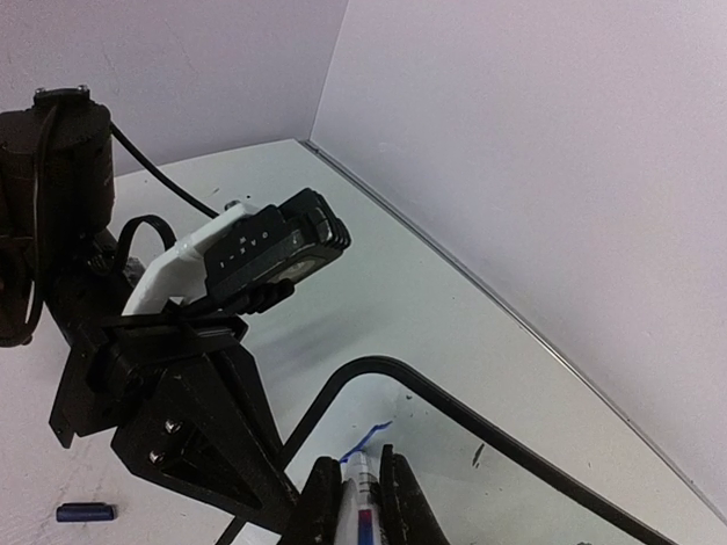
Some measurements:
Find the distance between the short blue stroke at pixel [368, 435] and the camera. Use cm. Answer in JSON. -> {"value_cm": 13.3}
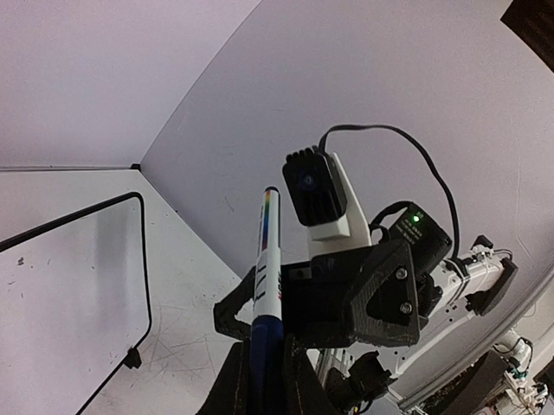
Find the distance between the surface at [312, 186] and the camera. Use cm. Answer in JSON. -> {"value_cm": 21.1}
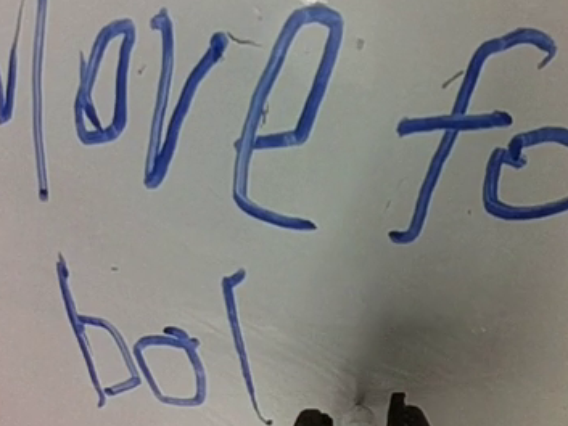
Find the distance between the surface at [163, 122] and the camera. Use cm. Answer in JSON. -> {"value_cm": 12.4}
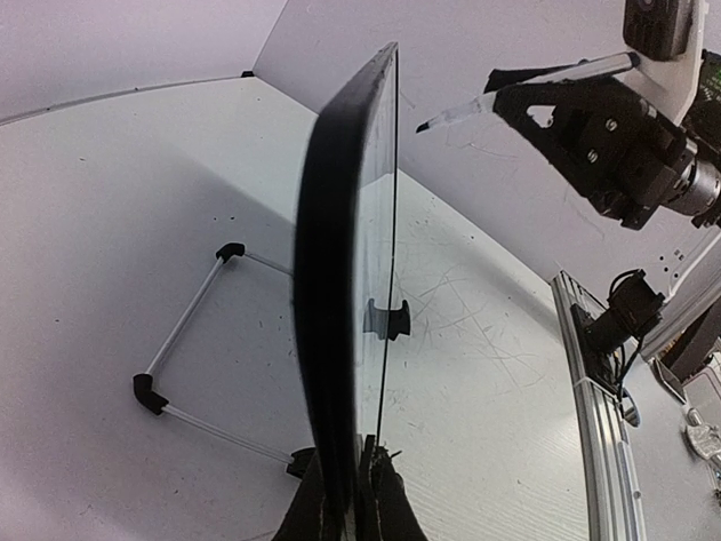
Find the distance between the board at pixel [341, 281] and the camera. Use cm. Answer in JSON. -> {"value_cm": 4.4}
